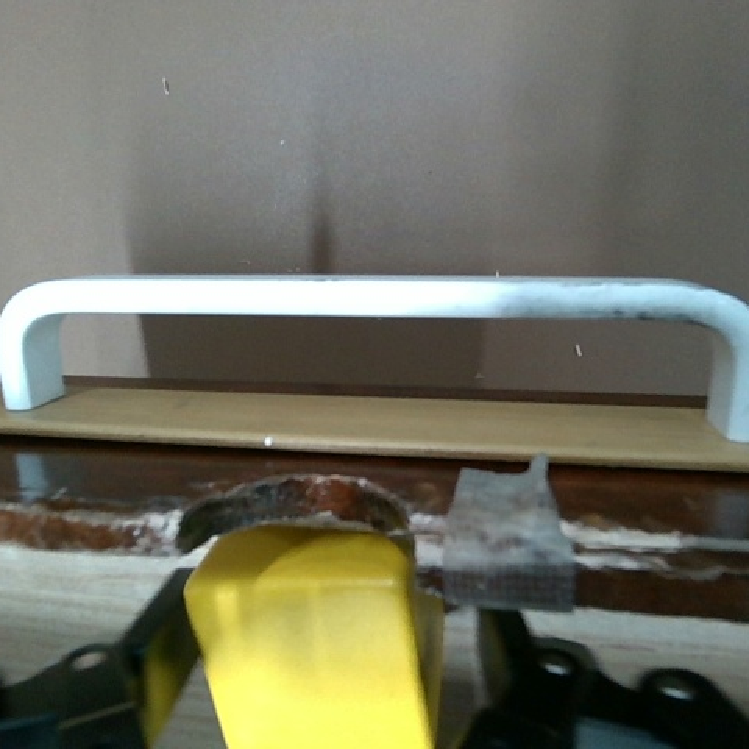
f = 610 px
* **lateral gap from the jaws to the yellow block at (311, 640):** 0.5 centimetres to the left
* **camera-to-yellow block at (311, 640) distance:** 12.6 centimetres
* **the handle at (381, 298) target offset from the gripper tips:** 1.0 centimetres to the right, 8.0 centimetres up, 3.5 centimetres back
